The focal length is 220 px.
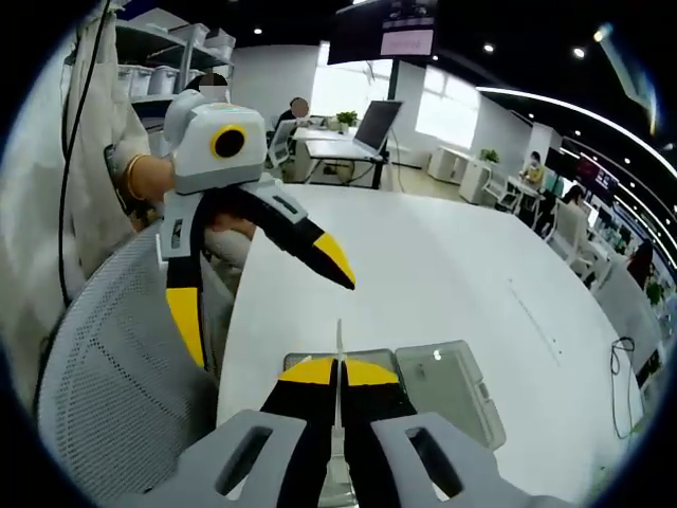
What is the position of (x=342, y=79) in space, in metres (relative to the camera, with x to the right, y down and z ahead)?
(0.062, -3.498, 3.348)

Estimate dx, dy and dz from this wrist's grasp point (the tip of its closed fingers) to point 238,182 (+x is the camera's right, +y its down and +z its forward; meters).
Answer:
(-0.088, -0.126, 0.041)

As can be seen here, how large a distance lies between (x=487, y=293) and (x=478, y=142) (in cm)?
537.2

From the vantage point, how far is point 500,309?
0.352 m

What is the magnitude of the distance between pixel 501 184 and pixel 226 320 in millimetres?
3595

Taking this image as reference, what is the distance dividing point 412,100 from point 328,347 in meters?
4.978

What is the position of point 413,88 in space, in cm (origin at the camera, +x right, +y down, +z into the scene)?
(152.3, -351.3, 343.7)

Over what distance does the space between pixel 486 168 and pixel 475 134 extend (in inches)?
79.83

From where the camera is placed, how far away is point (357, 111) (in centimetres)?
371.5

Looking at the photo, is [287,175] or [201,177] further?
[287,175]

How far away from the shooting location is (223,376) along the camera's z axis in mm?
213

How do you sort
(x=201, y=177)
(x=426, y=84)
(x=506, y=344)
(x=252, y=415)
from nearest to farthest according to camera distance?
(x=252, y=415) → (x=201, y=177) → (x=506, y=344) → (x=426, y=84)

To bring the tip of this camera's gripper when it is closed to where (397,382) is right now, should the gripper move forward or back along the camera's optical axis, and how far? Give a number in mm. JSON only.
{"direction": "back", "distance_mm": 47}

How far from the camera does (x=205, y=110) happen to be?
10.9cm

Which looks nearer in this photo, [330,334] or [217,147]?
[217,147]

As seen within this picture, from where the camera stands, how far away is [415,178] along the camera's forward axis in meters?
3.837

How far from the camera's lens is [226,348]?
0.800ft

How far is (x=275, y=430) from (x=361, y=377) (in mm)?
45

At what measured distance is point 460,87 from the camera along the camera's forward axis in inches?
129.22

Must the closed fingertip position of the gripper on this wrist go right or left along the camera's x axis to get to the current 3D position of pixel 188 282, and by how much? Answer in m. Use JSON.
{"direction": "left", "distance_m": 0.091}

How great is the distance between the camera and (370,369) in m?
0.091

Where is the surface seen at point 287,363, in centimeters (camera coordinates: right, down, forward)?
(-5.1, 10.3, 20.1)

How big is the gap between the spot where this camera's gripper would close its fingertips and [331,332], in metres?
0.167

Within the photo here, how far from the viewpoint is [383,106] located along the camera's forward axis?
75.6cm

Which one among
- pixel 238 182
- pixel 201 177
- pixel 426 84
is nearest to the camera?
pixel 201 177

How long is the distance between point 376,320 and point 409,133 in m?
4.792
